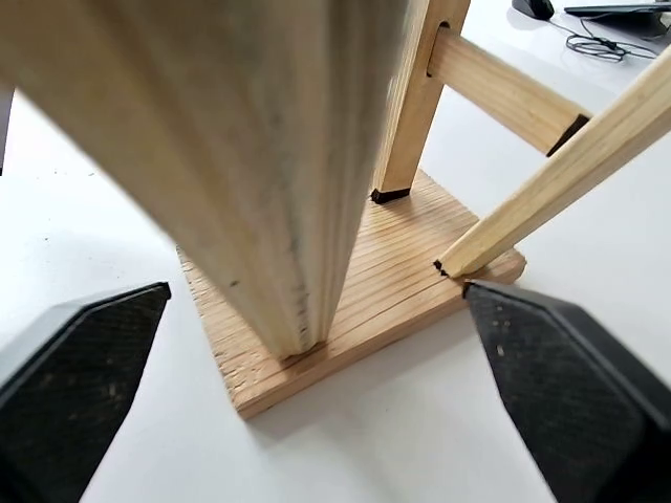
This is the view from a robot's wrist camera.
- point (529, 394) camera depth: 6.9 cm.
- 3D dist point (544, 387) to point (529, 394): 0.6 cm.
- measured depth of point (383, 194): 26.9 cm.
- measured depth of point (450, 218): 26.3 cm.
